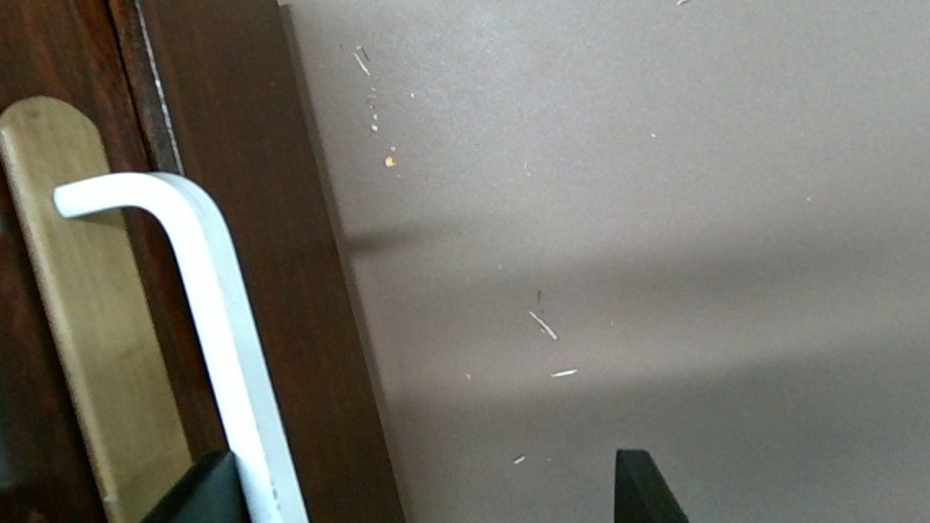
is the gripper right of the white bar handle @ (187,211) yes
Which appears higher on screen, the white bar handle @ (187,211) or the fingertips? the white bar handle @ (187,211)
